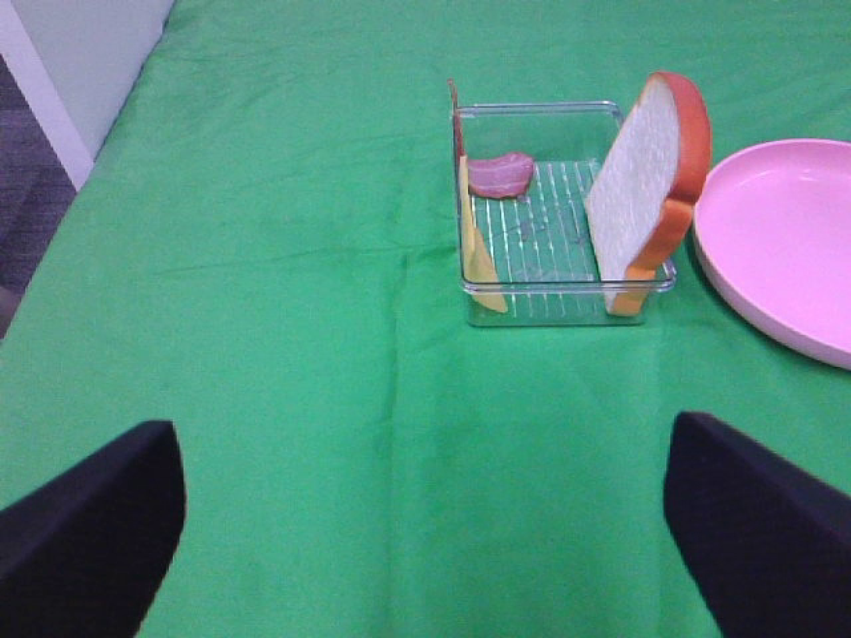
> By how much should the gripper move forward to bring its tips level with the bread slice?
29.0 cm
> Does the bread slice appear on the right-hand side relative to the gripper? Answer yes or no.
Yes
